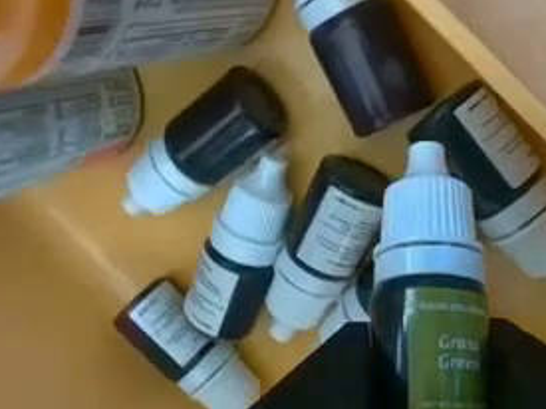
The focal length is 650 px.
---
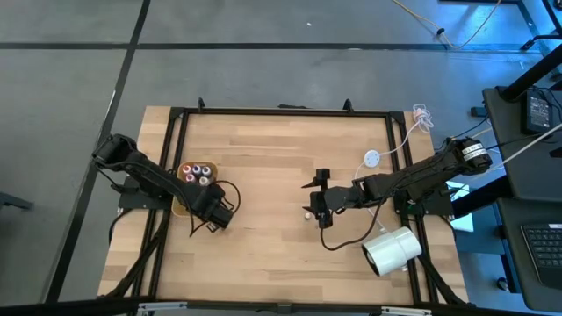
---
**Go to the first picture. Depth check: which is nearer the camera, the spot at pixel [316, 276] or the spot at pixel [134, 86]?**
the spot at pixel [316, 276]

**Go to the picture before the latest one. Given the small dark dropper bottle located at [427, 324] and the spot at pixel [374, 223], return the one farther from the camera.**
the spot at pixel [374, 223]

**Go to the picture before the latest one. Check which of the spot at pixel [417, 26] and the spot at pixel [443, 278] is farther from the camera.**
the spot at pixel [417, 26]

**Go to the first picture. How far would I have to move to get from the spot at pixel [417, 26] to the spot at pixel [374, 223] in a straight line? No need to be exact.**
4 centimeters

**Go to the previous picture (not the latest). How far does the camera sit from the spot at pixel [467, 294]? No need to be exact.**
9 centimeters

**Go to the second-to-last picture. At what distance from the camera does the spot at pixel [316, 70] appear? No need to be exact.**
15 centimeters

